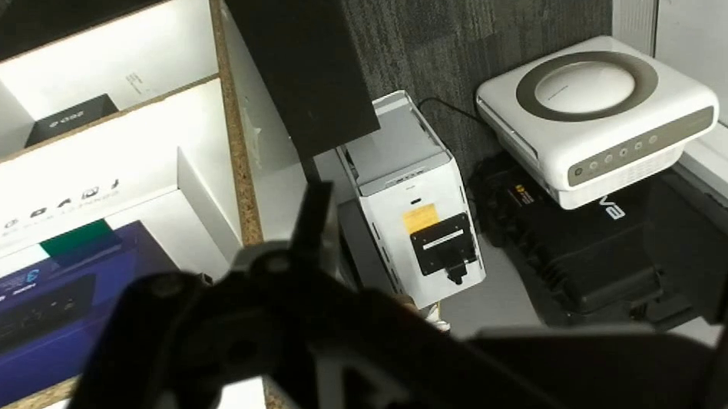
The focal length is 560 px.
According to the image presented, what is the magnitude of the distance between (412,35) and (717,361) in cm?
138.6

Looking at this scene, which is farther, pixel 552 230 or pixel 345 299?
pixel 552 230

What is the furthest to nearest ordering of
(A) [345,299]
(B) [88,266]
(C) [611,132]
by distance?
(C) [611,132] > (B) [88,266] > (A) [345,299]

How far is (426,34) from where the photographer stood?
1.395 m

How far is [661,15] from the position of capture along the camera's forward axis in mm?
1520

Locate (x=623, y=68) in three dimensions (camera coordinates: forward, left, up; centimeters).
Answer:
(133.0, -63.9, 33.5)

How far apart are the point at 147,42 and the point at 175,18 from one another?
51 millimetres

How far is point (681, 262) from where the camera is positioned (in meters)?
0.132

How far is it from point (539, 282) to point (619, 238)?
0.702 ft

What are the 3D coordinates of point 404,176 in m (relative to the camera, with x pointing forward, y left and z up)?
(1.186, -0.086, 0.059)

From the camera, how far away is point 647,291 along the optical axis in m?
1.195

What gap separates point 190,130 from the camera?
0.538 m

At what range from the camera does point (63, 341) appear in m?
0.425

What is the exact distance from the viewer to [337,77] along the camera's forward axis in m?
0.884

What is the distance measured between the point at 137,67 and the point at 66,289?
0.424 meters

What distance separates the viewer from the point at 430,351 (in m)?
0.080

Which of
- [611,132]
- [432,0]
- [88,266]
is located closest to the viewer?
[88,266]

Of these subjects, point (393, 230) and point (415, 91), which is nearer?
point (393, 230)

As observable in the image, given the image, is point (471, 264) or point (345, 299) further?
point (471, 264)

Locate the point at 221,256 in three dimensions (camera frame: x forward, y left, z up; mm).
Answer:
(544, 133, -49)

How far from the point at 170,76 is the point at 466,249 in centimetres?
77.9

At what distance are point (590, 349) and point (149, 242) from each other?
18.47 inches

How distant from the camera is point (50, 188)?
537 mm
